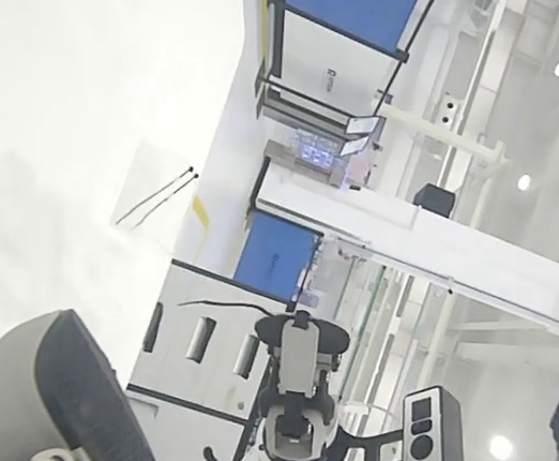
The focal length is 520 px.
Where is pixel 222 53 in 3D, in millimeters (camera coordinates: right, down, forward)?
(-72, -230, 707)

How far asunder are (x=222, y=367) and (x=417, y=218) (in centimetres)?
303.1

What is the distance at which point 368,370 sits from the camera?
496.3cm

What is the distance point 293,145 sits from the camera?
4.40 m

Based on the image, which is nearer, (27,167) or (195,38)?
(27,167)

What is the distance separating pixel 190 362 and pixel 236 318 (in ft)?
0.55

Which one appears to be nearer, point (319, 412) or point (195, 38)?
point (319, 412)

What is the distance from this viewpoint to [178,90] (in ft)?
1.94

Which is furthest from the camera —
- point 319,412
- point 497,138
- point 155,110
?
point 497,138

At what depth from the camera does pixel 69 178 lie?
407 mm

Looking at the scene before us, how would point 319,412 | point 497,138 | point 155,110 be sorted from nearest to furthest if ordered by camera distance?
point 319,412, point 155,110, point 497,138

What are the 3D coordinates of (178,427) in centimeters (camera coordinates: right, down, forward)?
(-25.9, 50.2, 120.4)

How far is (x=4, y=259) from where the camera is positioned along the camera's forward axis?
0.35 metres

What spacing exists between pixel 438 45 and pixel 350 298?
277.8cm

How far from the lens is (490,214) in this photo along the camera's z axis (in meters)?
5.09

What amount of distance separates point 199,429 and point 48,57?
1.05 metres

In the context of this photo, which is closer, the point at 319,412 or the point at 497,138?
the point at 319,412

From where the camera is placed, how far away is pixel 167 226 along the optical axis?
0.72m

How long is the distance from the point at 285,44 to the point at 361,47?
53.6 centimetres

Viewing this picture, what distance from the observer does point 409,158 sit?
5183mm

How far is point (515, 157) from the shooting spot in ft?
16.80

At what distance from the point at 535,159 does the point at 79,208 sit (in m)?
5.39

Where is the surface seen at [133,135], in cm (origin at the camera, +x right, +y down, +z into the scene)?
(-13.8, -8.7, 50.7)
